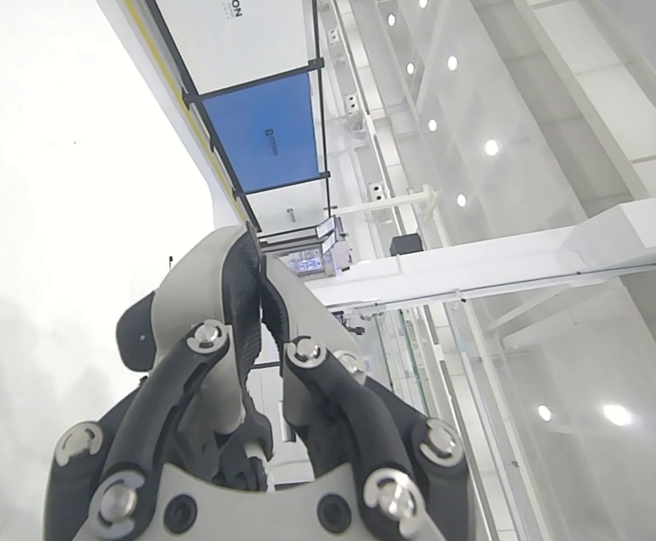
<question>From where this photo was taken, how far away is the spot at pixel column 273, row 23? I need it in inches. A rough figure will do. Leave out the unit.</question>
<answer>79</answer>
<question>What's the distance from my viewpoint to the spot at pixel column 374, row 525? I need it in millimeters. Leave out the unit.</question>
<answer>66</answer>
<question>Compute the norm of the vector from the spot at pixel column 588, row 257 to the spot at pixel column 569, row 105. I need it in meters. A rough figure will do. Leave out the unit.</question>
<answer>1.59</answer>
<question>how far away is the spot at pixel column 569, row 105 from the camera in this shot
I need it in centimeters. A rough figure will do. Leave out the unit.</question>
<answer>399</answer>
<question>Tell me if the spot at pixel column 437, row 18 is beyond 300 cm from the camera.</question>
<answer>Yes</answer>
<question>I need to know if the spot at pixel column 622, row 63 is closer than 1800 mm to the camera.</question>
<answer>No</answer>
